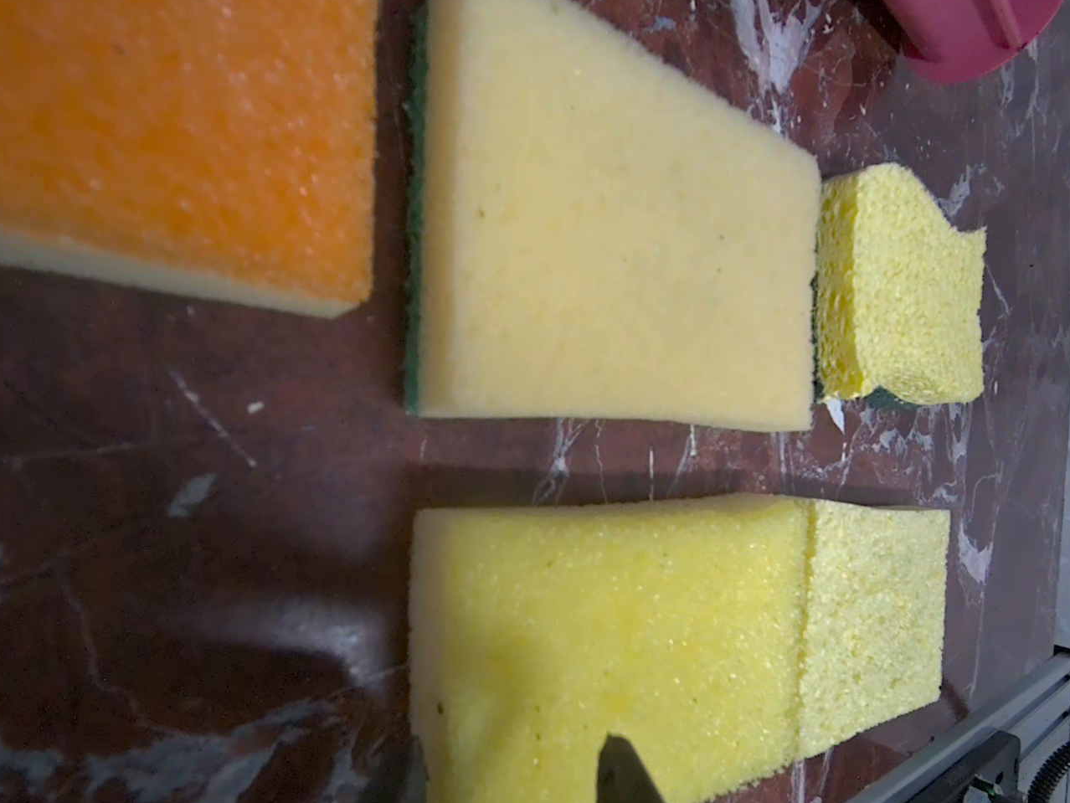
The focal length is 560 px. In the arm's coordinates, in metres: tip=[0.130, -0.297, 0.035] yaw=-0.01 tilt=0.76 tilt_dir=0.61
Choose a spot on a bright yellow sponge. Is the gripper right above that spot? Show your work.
Bright yellow sponge: at (604, 638)
Spot straight below the gripper: (489, 751)
Error right in the picture ≈ 0.029 m
Error up in the picture ≈ 0.013 m
Picture right, in the arm's axes = (cos(yaw), sin(yaw)) = (cos(-0.01), sin(-0.01)) = (1.000, -0.010)
Picture up, in the arm's axes = (-sin(yaw), cos(yaw)) = (0.010, 1.000)
Move = error right · picture right + error up · picture up = 0.029 · (1.000, -0.010) + 0.013 · (0.010, 1.000) = (0.029, 0.013) m
Goal = tip + move = (0.130, -0.297) + (0.029, 0.013) = (0.159, -0.284) m
Distance to move = √(0.029² + 0.013²) = 0.032 m
Lined up (within 0.02 m)? 0.032 ≥ 0.02, so no
